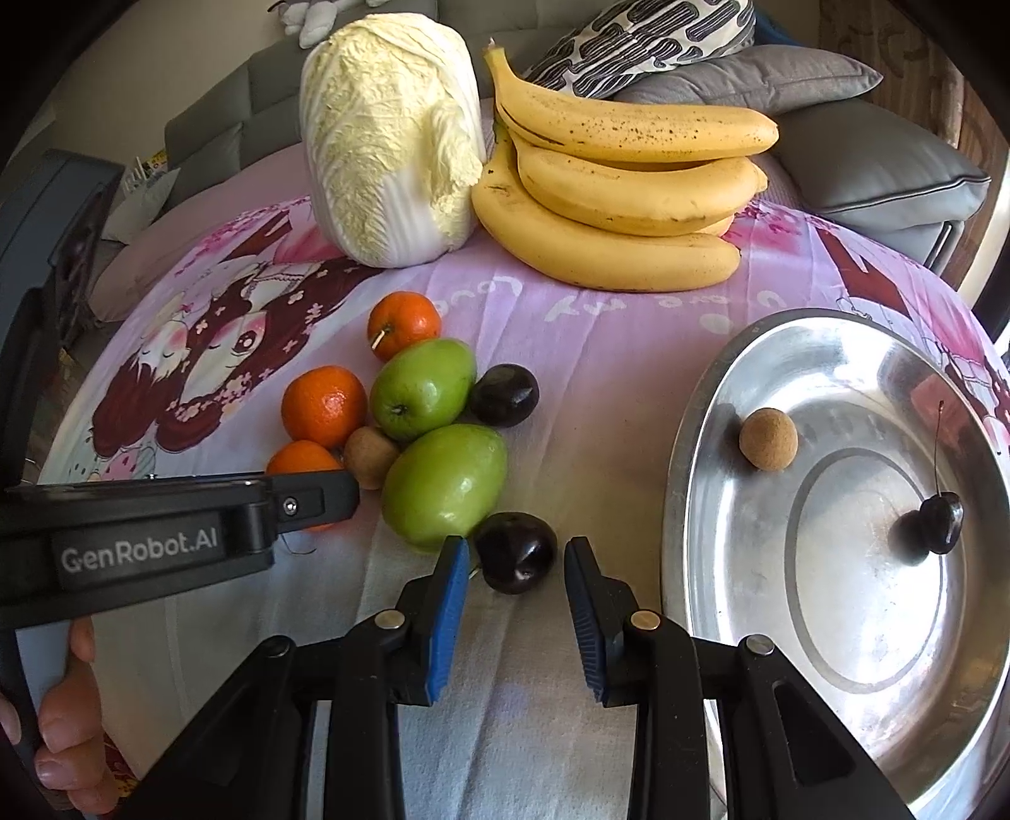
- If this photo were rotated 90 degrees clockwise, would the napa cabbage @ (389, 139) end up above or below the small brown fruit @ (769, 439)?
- Above.
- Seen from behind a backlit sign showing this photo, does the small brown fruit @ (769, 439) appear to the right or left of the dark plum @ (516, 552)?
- Left.
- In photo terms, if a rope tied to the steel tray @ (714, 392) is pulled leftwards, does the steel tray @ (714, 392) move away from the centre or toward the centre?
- Toward the centre.
